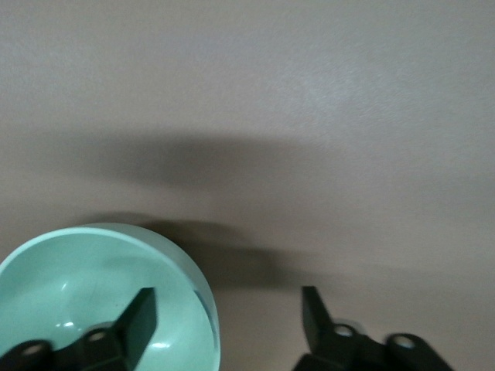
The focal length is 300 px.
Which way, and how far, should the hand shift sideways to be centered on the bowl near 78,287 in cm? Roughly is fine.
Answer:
11 centimetres left
